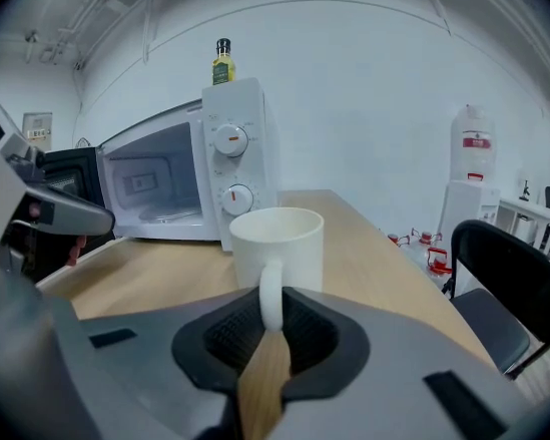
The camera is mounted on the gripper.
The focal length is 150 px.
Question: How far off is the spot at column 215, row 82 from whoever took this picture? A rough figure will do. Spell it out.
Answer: Two hundred thirty-three millimetres

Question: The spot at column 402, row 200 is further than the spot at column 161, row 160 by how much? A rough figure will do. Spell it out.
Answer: Three hundred thirty-three millimetres

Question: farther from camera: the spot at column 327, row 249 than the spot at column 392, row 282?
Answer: Yes

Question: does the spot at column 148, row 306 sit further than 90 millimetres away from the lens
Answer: Yes

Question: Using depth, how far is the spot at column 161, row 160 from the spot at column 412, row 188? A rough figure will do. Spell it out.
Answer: One thousand two hundred seventy-five millimetres

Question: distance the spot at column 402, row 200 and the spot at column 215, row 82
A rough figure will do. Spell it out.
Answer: One thousand sixty-seven millimetres

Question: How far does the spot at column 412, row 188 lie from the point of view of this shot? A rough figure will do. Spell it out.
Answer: Seven hundred twenty-eight millimetres

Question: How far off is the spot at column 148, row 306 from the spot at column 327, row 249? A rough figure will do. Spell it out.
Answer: Two hundred sixty-eight millimetres

